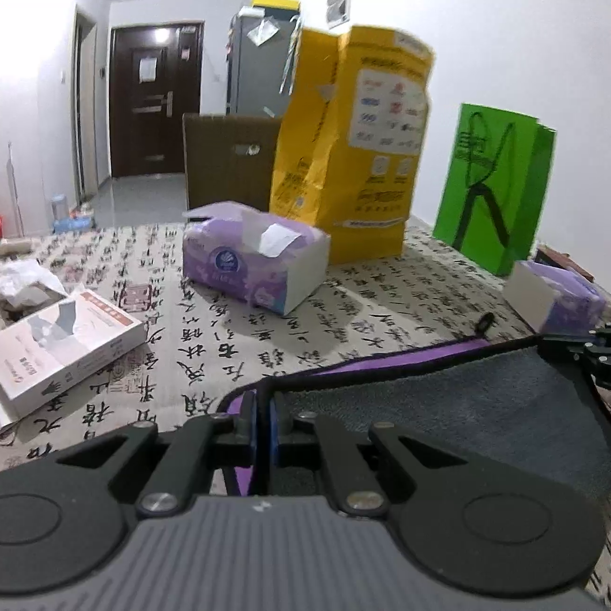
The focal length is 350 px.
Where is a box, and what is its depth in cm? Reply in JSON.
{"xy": [264, 259], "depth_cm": 31.8}
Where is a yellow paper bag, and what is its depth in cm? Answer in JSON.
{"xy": [355, 120], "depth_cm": 33.6}
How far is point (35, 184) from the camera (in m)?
2.09
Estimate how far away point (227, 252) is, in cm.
33.7
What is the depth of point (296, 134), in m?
0.41
